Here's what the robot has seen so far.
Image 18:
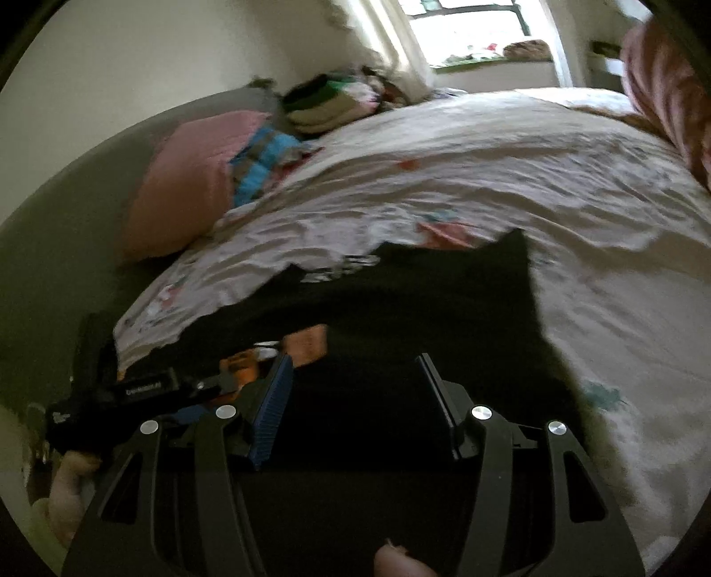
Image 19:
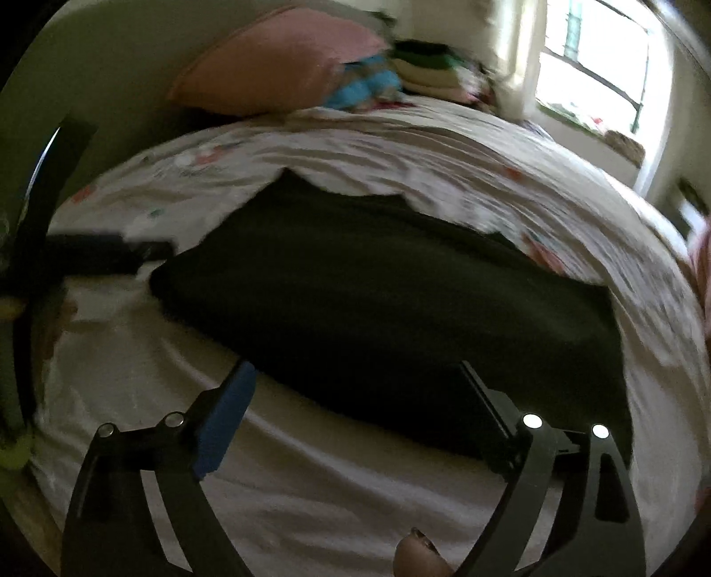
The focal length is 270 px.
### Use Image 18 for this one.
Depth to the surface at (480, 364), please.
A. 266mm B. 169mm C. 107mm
B. 169mm

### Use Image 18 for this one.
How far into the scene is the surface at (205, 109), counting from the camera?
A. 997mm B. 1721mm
A. 997mm

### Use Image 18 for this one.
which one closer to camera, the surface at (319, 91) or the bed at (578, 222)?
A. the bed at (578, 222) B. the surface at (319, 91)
A. the bed at (578, 222)

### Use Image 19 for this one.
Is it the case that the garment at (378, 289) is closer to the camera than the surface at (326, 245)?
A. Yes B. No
A. Yes

